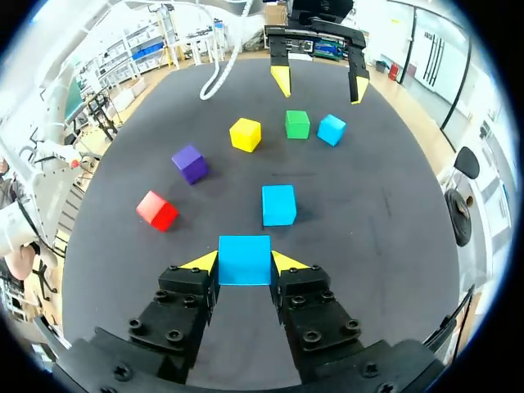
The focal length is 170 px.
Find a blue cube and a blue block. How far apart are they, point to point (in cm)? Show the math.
Blue cube: pixel (279, 206), depth: about 15.2 cm
Blue block: pixel (244, 255), depth: about 9.3 cm
Offset in the image plane: about 3.7 cm
Depth offset = 15.2 - 9.3 = 5.9 cm
Straight-line distance = sqrt(offset in the image plane^2 + depth offset^2) = sqrt(3.7^2 + 5.9^2) = 7.0 cm
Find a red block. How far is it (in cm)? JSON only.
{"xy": [153, 209], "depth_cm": 15.8}
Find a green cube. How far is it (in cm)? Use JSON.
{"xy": [297, 120], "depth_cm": 21.6}
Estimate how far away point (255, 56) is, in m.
2.563
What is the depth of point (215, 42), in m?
1.996
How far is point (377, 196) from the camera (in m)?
0.179
